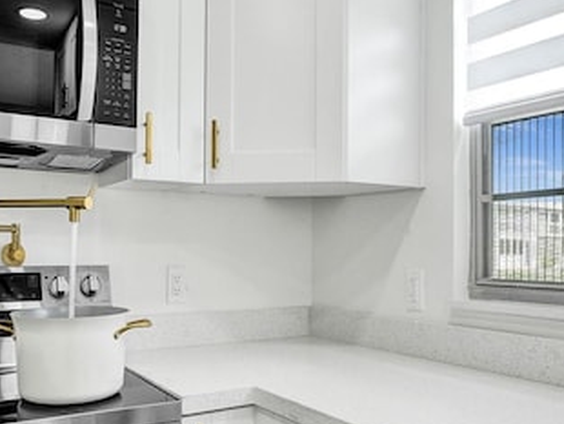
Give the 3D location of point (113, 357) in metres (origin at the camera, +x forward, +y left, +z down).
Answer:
(1.40, 0.38, 0.33)

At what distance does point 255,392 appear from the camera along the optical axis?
1.51 m

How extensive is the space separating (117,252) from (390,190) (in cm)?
89

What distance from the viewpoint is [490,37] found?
1.82 metres

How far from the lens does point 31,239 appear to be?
185cm

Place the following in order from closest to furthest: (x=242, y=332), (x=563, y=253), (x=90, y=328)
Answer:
(x=90, y=328) < (x=563, y=253) < (x=242, y=332)

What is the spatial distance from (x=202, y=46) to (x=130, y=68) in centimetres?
29

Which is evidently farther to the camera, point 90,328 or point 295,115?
point 295,115

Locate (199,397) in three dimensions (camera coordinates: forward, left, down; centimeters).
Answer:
(144, 19, 43)

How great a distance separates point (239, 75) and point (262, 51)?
0.10 meters

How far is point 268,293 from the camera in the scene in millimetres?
2312

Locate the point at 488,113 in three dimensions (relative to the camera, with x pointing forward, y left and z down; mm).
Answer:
(1772, -570, -268)

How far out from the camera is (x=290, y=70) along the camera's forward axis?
72.3 inches

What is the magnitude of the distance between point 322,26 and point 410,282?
816 millimetres

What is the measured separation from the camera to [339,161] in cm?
177

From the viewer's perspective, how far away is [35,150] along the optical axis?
1609 millimetres

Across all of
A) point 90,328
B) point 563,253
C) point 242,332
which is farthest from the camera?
point 242,332

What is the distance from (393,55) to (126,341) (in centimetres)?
121

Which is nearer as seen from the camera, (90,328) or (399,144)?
(90,328)

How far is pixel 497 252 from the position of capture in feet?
6.01

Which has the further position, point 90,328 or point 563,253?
point 563,253

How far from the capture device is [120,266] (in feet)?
6.57

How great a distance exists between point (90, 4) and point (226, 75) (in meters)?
0.44
